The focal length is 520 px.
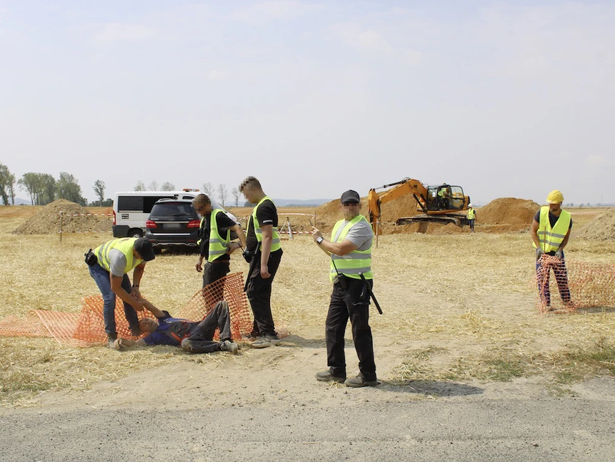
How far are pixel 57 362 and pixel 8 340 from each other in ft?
3.75

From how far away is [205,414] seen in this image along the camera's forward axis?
4.05 meters

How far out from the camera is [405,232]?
98.9ft

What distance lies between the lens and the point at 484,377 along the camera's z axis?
15.8 ft

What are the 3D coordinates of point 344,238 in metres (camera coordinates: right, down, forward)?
(0.32, 0.07, 4.52)

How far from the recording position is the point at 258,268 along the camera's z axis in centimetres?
603

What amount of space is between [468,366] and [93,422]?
11.2 feet

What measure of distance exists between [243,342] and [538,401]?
3172 millimetres

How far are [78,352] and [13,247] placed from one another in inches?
609

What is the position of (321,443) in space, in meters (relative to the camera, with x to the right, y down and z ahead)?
(0.10, 1.45, 3.56)

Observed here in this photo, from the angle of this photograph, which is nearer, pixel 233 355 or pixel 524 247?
pixel 233 355

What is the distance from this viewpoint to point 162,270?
1252 cm

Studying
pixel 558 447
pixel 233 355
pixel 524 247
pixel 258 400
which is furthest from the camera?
pixel 524 247

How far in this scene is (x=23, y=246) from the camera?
62.5 feet

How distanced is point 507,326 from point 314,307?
9.79 feet

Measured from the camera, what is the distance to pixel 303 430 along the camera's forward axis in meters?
3.76

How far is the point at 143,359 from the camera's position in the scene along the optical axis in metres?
5.43

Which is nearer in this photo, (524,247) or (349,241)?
(349,241)

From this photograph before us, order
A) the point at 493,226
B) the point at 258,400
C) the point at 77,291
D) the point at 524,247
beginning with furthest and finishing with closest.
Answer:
the point at 493,226 → the point at 524,247 → the point at 77,291 → the point at 258,400

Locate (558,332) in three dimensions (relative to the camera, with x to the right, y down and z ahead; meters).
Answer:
(3.07, 1.24, 6.43)

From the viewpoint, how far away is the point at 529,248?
56.1 ft

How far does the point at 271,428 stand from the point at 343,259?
5.01 feet

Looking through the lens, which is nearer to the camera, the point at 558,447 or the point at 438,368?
the point at 558,447
